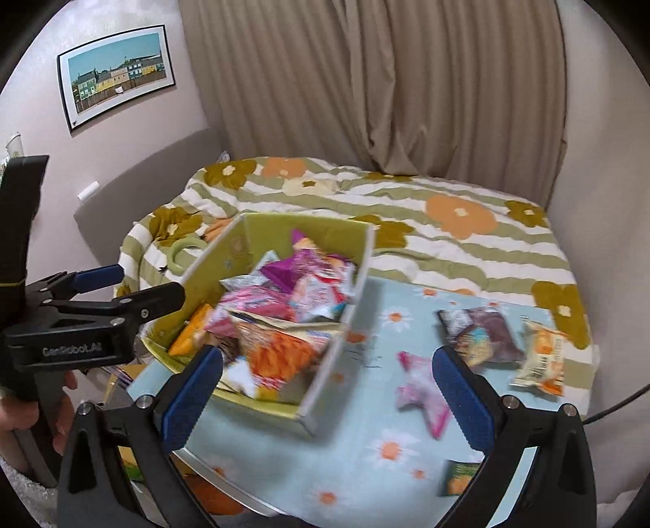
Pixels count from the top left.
(1) The green-striped floral quilt located at (447, 219) or the dark brown packet located at (484, 337): which one is nearer the camera?
Solution: The dark brown packet.
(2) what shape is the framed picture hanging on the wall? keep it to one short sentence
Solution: The framed picture is rectangular.
(3) How far away from the viewer does the light blue floral tablecloth located at (366, 447) sit?
Solution: About 0.257 meters.
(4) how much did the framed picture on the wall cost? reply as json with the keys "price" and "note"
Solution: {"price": null, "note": "can't tell the price of the framed picture from the photo"}
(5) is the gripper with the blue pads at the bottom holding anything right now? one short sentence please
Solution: No, its jaws are open and there's nothing held between them.
(6) What distance is the pink packet located at (423, 390) from the camera at?
Solution: About 0.252 meters.
